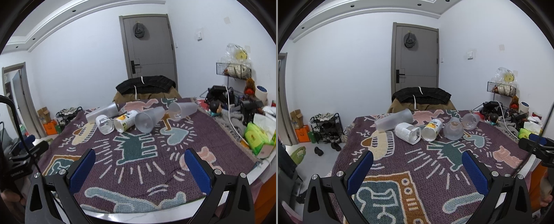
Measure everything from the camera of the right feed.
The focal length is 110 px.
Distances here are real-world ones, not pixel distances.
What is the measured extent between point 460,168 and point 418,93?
2.322ft

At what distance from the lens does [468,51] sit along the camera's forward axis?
3.442ft

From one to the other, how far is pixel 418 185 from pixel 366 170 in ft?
0.640

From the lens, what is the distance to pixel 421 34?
148.4 centimetres

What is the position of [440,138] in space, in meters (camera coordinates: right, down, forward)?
(0.102, 0.080, 0.449)

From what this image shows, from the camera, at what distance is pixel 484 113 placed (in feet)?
2.144

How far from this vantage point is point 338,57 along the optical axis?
119.2cm

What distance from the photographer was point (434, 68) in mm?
1816

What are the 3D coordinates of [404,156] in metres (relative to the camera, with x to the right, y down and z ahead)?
(-0.040, 0.122, 0.341)

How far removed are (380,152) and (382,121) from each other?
0.578 ft

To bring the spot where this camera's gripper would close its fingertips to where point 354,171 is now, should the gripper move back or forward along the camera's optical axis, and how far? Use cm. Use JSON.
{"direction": "back", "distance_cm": 6.3}

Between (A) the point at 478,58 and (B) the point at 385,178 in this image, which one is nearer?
(B) the point at 385,178

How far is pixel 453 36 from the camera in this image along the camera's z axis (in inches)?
48.07

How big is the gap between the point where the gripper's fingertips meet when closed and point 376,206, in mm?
184

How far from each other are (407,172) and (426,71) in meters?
1.856

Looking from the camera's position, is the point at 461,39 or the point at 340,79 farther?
the point at 340,79

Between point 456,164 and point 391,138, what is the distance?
28.0 cm

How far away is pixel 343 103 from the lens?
1.516 meters

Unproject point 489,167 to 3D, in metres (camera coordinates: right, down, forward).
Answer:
(0.240, 0.158, 0.265)

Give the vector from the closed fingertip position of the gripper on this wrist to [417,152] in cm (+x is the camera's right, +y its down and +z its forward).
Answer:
(0.2, 8.1, 23.2)

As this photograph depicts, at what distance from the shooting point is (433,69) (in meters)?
1.825

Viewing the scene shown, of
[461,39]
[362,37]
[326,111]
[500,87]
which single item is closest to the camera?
[500,87]

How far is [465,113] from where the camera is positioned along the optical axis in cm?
72.2

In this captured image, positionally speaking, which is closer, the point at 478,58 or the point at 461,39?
the point at 478,58

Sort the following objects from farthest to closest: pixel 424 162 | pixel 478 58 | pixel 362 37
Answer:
pixel 362 37 > pixel 478 58 > pixel 424 162

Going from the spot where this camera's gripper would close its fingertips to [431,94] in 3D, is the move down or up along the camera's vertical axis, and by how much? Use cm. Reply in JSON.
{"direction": "up", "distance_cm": 24.3}

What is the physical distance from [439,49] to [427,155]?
79.43 inches
